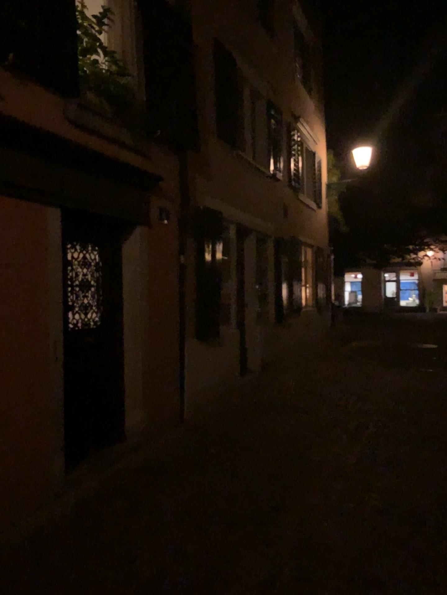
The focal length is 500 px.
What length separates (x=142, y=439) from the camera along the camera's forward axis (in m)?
4.66

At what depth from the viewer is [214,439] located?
15.5 ft

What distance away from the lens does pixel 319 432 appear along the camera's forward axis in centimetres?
492

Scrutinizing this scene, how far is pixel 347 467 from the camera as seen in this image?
4.01 meters

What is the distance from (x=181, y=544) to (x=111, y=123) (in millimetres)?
3173

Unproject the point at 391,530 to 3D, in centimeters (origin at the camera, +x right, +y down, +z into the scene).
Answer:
(101, 144, 301)

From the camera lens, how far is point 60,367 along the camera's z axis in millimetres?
3578

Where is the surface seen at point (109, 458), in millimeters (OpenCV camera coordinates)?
(-946, 1398, 4184)

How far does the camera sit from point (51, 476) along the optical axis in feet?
11.4

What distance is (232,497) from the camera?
354cm

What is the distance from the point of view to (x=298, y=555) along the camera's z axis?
280 cm

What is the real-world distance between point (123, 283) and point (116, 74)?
176 cm

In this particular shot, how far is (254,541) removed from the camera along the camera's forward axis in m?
2.96

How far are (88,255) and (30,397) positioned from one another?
4.41 feet

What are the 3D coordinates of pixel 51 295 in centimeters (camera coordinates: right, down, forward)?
(-120, 3, 349)

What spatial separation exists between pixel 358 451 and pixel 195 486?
5.00ft
